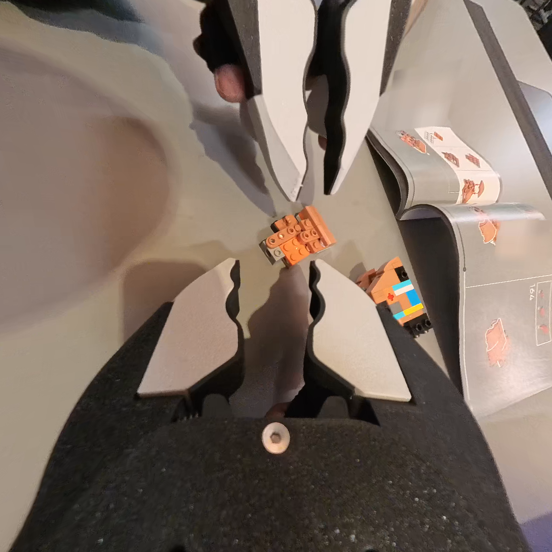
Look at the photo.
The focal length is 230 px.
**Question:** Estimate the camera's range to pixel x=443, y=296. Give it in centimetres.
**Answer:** 19.7

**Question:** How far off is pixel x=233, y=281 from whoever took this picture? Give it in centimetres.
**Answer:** 11.0

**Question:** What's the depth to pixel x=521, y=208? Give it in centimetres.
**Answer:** 20.6

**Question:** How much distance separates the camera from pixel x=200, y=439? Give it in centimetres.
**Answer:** 4.9

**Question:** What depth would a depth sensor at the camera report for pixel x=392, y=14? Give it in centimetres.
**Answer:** 11.1

